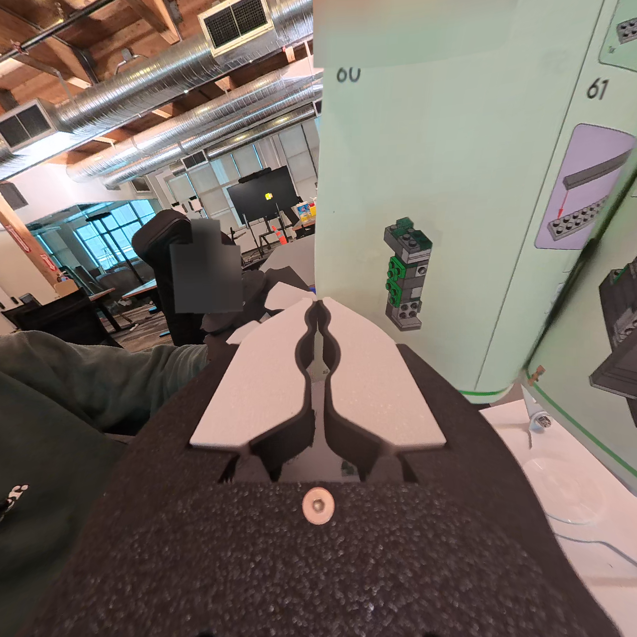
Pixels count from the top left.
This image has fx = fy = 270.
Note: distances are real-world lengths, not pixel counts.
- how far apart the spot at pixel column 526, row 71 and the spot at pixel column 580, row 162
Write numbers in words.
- Two inches
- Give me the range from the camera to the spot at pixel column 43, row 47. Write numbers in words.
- One hundred ten inches
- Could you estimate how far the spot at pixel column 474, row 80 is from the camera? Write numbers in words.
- Four inches
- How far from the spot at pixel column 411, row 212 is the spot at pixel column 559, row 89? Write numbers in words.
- Three inches
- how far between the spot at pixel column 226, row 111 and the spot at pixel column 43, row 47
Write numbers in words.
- One hundred six inches
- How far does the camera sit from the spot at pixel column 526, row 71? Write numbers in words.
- Four inches
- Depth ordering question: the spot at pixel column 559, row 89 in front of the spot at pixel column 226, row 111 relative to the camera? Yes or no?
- Yes
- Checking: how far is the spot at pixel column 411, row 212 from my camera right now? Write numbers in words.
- Five inches
